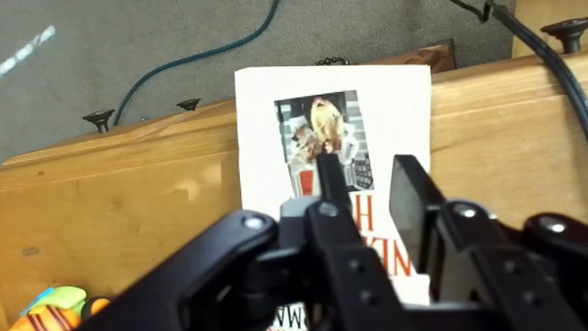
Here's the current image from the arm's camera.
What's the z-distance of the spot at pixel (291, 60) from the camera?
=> Around 43.4 in
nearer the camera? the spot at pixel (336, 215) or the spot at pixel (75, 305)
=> The spot at pixel (336, 215)
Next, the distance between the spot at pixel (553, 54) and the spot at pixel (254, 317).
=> Around 8.6 in
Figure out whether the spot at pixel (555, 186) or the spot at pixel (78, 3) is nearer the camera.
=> The spot at pixel (555, 186)
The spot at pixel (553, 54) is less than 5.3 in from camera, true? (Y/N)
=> N
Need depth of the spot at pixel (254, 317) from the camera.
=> Around 4.8 in
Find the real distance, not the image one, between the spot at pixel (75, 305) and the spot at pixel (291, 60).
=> Around 31.6 in
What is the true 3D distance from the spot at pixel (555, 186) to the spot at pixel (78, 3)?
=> Around 50.3 in
